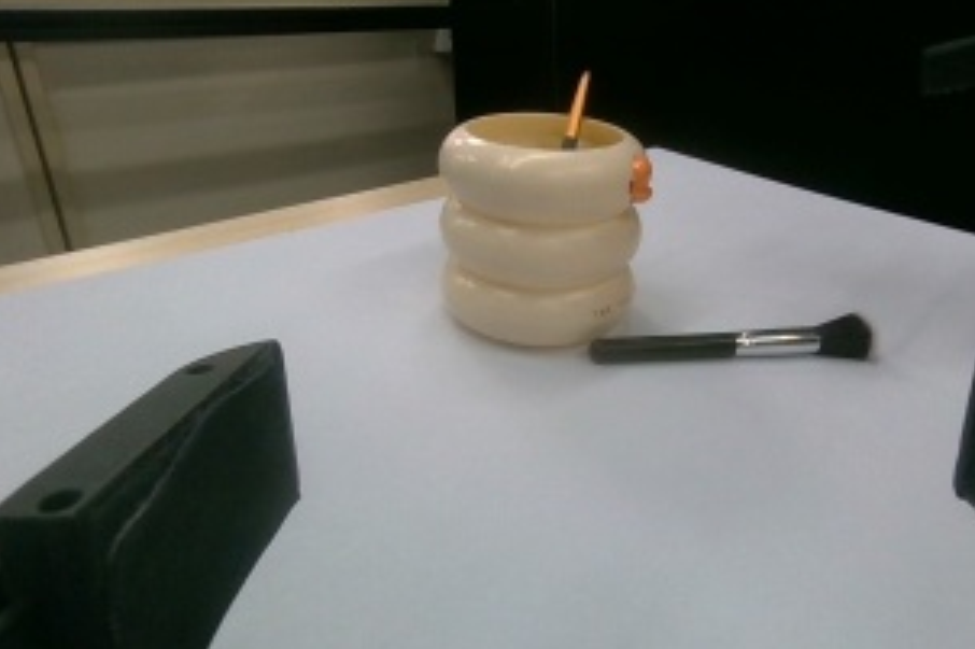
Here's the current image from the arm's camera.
[INFO] estimated width of the cup: 9.6 centimetres.
